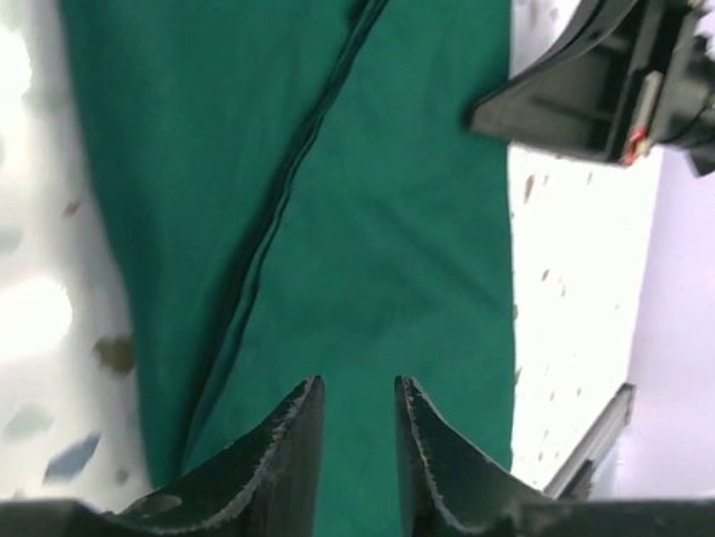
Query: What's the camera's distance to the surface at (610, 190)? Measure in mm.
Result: Roughly 589mm
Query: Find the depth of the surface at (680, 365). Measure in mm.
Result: Roughly 812mm
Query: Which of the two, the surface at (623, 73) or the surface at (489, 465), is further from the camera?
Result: The surface at (623, 73)
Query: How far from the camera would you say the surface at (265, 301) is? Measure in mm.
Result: Roughly 210mm
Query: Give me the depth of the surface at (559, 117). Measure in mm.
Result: Roughly 306mm
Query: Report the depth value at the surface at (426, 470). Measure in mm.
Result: Roughly 83mm
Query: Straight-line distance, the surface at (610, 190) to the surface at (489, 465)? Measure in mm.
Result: Roughly 575mm
